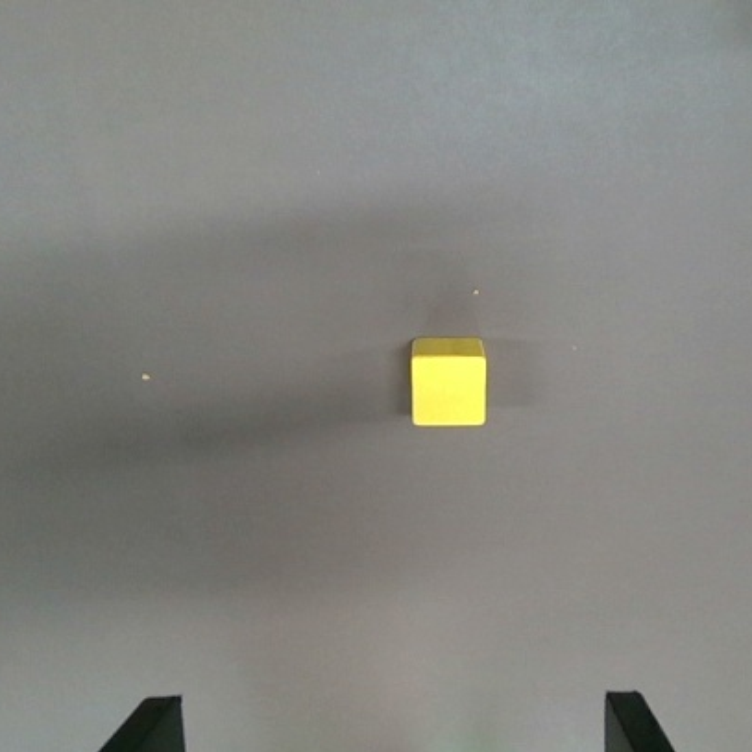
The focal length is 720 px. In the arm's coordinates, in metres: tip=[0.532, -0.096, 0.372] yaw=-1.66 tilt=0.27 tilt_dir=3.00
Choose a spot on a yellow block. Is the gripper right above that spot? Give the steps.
Yellow block: pixel (448, 368)
Spot straight below the gripper: (428, 328)
Gap right in the image ≈ 0.013 m
Gap up in the image ≈ -0.016 m
Image right, in the arm's axes = (cos(yaw), sin(yaw)) = (cos(-1.66), sin(-1.66)) = (-0.089, -0.996)
Image up, in the arm's axes = (-sin(yaw), cos(yaw)) = (0.996, -0.089)
Move = gap right × image right + gap up × image up = 0.013 × (-0.089, -0.996) + (-0.016) × (0.996, -0.089) = (-0.017, -0.012) m
Goal = tip + move = (0.532, -0.096) + (-0.017, -0.012) = (0.515, -0.108) m
Distance to move = √((-0.017)² + (-0.012)²) = 0.021 m
Lined up (within 0.02 m)? 0.021 ≥ 0.02, so no
